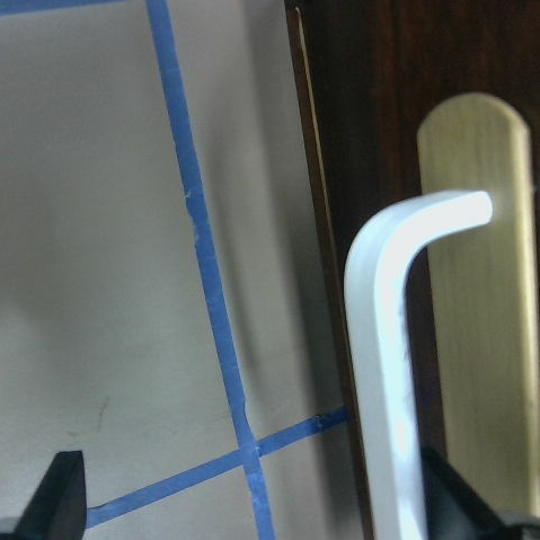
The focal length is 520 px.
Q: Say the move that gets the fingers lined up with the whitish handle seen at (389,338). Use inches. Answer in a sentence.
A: For a straight-on approach to the whitish handle seen at (389,338), shift the end effector 1.5 inches right and 1.7 inches up.
